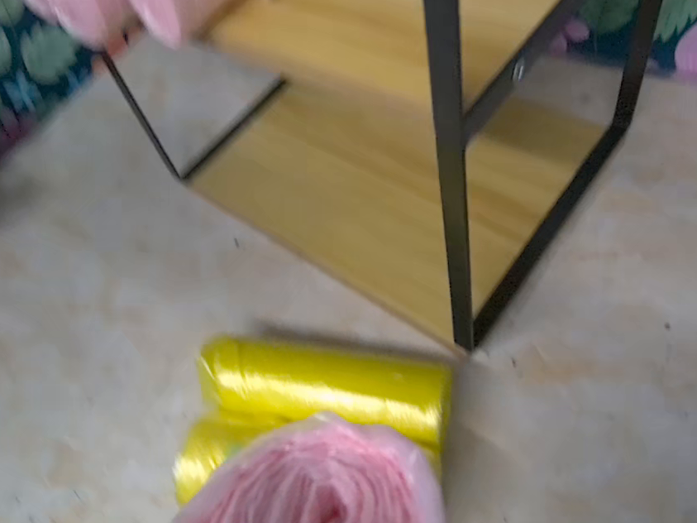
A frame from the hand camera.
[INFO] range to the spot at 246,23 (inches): 10.8
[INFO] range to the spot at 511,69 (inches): 8.6
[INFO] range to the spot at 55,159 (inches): 22.4
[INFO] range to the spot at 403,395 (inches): 11.3
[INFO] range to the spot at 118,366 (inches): 15.5
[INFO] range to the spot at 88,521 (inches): 12.9
